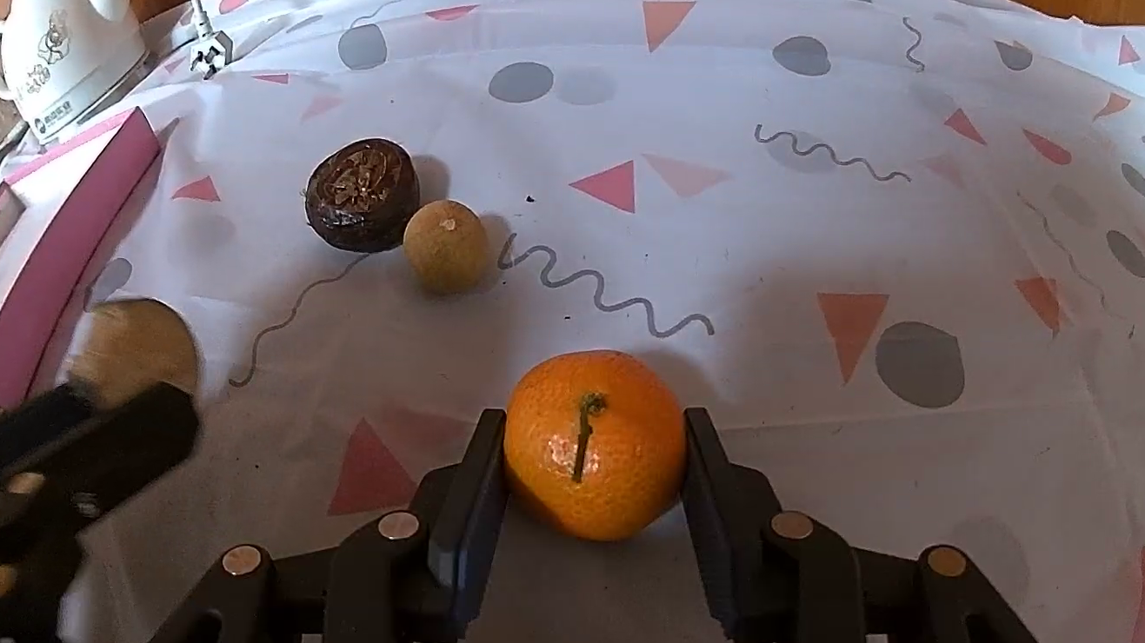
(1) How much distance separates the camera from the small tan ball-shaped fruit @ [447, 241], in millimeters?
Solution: Maybe 145 millimeters.
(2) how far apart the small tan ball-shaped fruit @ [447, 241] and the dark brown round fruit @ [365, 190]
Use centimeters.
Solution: Roughly 4.1 centimeters in a straight line.
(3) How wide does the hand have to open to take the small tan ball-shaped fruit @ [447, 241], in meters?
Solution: About 0.023 meters, judging by the image.
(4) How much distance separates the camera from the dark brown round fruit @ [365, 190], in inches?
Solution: That's 6.3 inches.
